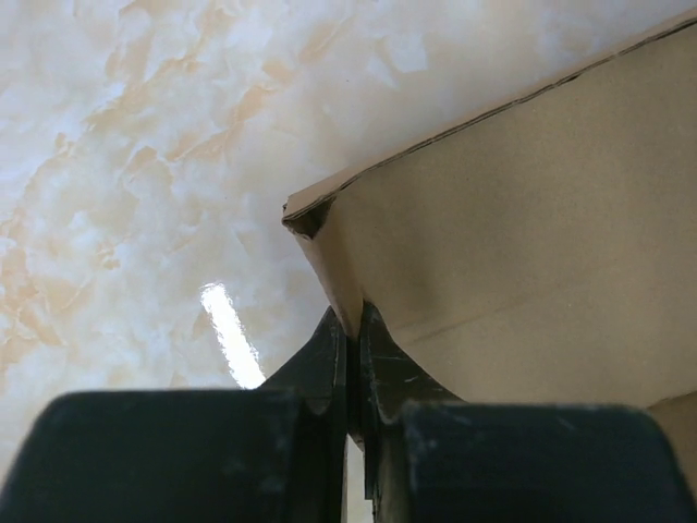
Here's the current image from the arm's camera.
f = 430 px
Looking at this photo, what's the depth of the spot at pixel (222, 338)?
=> It's 17.4 centimeters away.
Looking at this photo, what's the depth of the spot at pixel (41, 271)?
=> It's 17.9 centimeters away.
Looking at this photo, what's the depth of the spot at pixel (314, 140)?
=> It's 16.3 centimeters away.
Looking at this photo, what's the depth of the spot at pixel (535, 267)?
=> It's 15.8 centimeters away.
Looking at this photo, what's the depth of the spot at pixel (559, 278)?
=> It's 15.7 centimeters away.
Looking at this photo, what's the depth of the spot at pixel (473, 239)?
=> It's 15.9 centimeters away.
